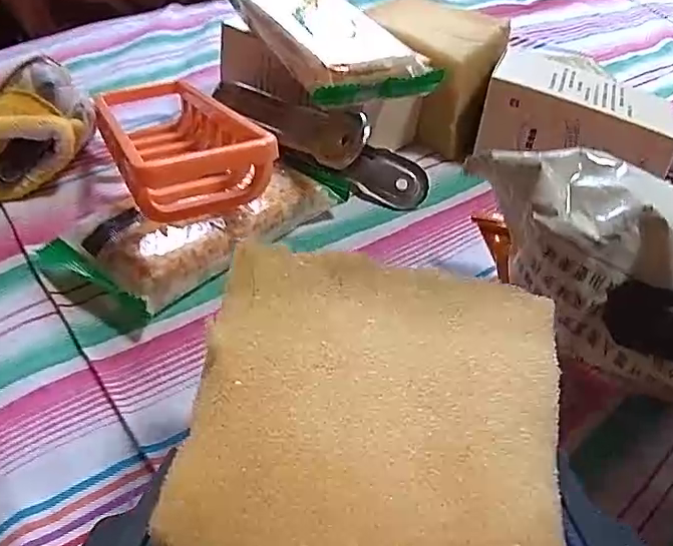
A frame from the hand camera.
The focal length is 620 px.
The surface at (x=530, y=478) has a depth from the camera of 92 mm.
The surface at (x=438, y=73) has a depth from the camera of 241 mm.
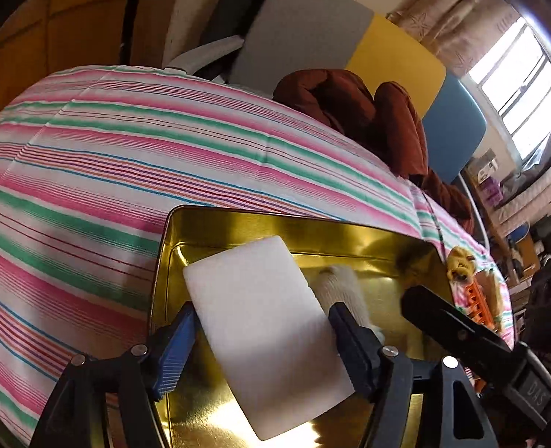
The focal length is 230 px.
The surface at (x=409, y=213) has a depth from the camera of 323 mm.
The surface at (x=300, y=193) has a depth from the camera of 242 mm.
